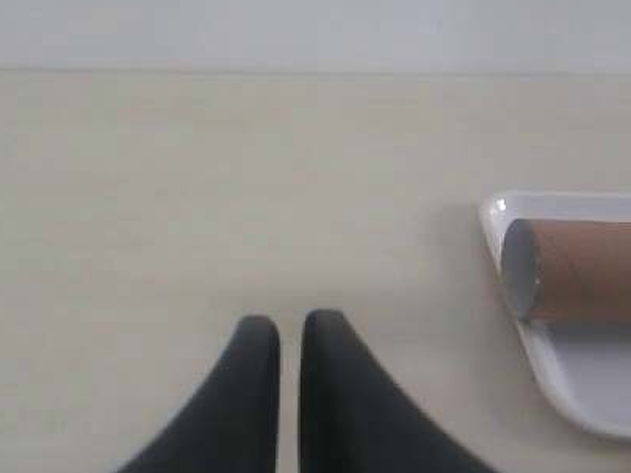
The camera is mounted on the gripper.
the tray at pixel column 591, row 398 depth value = 0.374 m
the spot at pixel column 407, row 458 depth estimate = 0.077 m
farther target (the spot at pixel column 381, row 201, the spot at pixel column 379, row 440) = the spot at pixel column 381, row 201
